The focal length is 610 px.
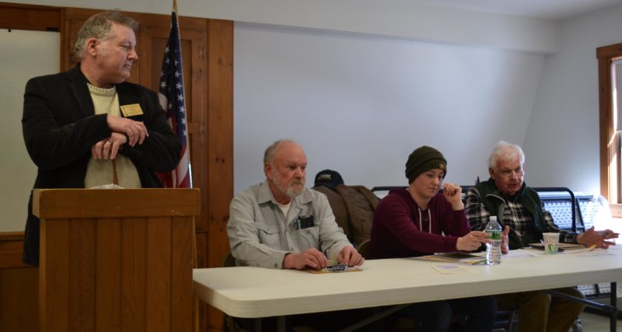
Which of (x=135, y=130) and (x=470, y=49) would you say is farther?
(x=470, y=49)

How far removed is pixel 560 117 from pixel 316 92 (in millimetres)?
2526

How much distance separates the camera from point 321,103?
5.05 meters

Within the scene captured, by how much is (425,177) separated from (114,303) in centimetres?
164

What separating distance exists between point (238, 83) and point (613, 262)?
303 cm

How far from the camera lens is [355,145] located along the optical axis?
5250 mm

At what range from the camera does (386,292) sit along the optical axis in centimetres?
177

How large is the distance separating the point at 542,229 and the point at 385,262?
1.24 m

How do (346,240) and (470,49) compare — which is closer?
(346,240)

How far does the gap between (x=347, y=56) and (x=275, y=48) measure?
655 millimetres

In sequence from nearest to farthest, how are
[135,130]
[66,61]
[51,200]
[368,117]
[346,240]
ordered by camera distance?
[51,200] < [135,130] < [346,240] < [66,61] < [368,117]

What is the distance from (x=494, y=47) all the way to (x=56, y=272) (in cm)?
493

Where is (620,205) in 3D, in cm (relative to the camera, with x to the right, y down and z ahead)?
(269, 34, 529)

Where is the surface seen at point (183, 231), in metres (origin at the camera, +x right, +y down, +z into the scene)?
(-0.33, 0.17, 1.57)

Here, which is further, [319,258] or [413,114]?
[413,114]

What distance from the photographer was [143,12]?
417cm

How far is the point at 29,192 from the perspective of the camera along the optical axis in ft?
12.7

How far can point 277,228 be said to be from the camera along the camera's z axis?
8.29 ft

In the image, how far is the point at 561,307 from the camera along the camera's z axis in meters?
2.91

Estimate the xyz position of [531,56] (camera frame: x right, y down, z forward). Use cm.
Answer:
(215, -107, 595)

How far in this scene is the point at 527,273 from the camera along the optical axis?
7.04 ft

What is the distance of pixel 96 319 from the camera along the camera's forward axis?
4.87 ft

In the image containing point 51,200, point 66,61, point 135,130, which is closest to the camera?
point 51,200
